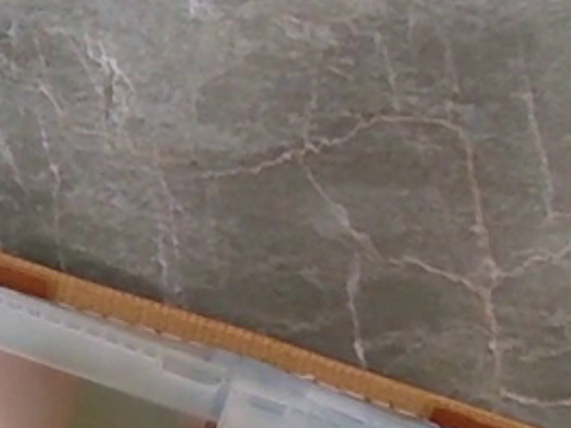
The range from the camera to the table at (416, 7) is 3.5 inches.
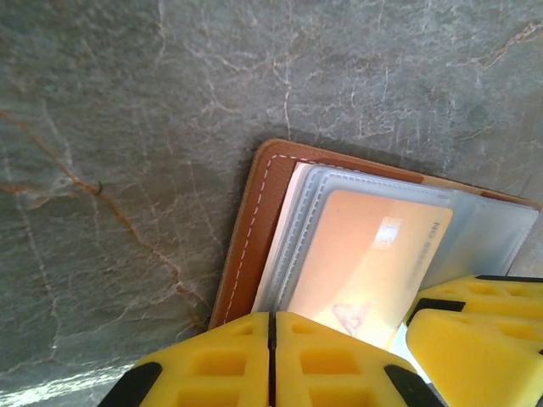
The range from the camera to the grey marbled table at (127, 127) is 2.5 inches.
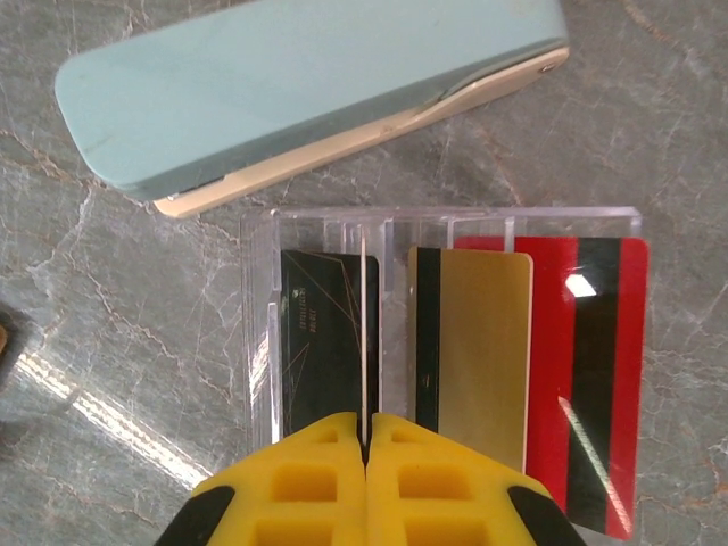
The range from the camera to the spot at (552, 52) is 5.4 inches.
